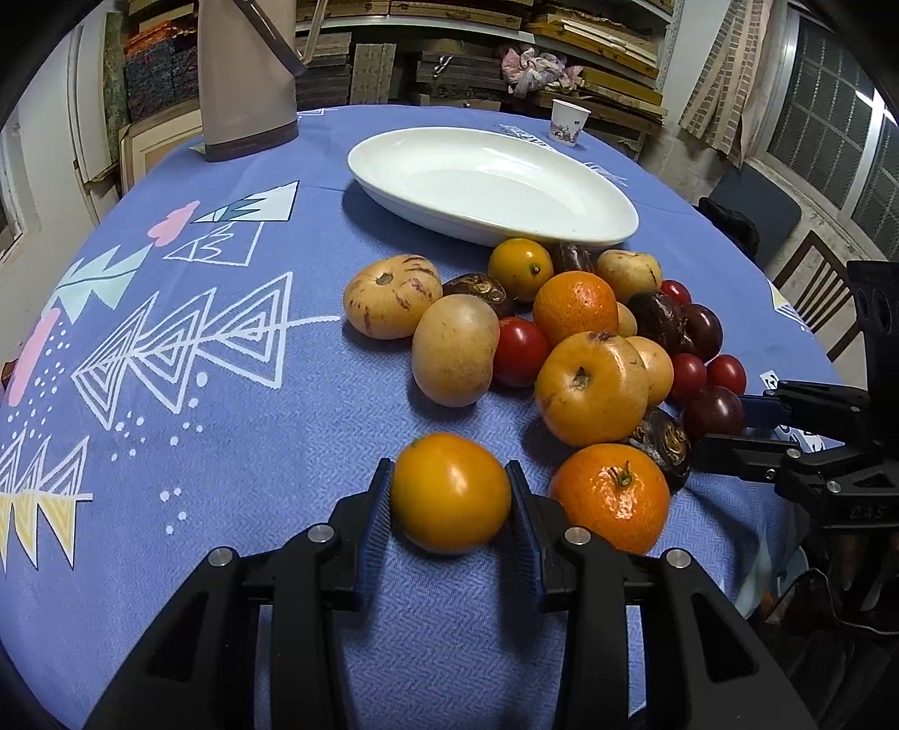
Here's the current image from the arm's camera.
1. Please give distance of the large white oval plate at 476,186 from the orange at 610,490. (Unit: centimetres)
28.9cm
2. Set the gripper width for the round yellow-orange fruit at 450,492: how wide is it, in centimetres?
3.6cm
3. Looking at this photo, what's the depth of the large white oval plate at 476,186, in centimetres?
28.5cm
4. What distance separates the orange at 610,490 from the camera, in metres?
0.094m
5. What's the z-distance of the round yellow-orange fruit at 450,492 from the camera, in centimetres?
9.2cm
